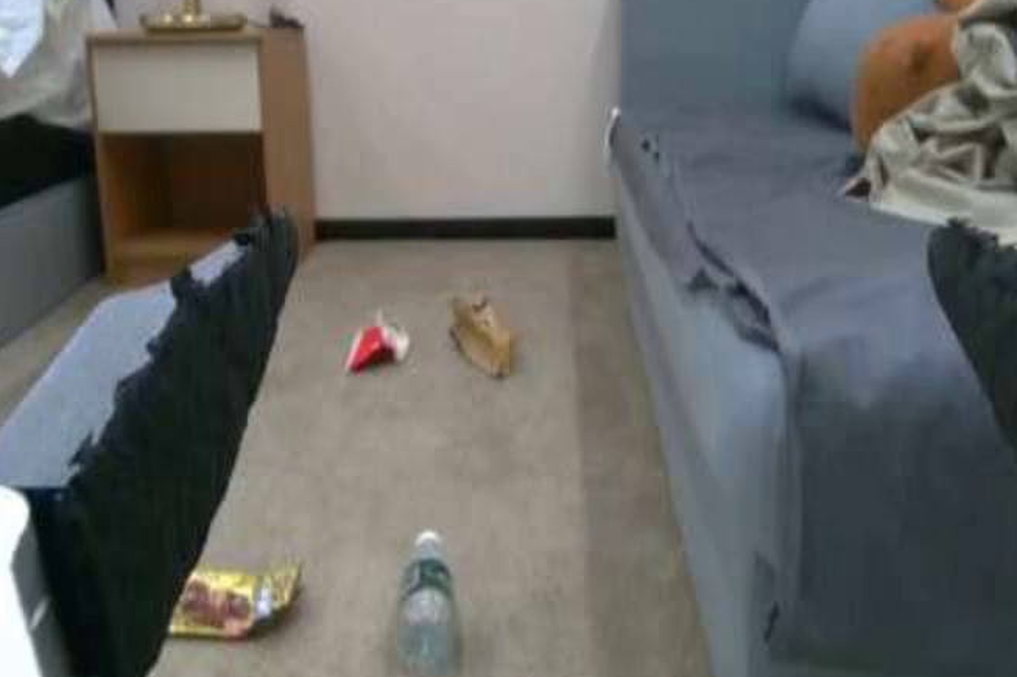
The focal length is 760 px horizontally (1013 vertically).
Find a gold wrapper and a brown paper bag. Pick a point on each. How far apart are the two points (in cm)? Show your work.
Gold wrapper: at (234, 601), depth ≈ 84.4 cm
Brown paper bag: at (483, 335), depth ≈ 140.9 cm
Offset in the image plane ≈ 28.7 cm
Depth offset = 140.9 - 84.4 = 56.5 cm
Total distance = sqrt(offset in the image plane^2 + depth offset^2) = sqrt(28.7^2 + 56.5^2) = 63.4 cm
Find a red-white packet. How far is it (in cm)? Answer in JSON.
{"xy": [379, 344], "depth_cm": 141.9}
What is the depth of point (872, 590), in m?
0.547
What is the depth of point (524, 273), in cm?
187.0
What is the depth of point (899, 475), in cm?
53.7
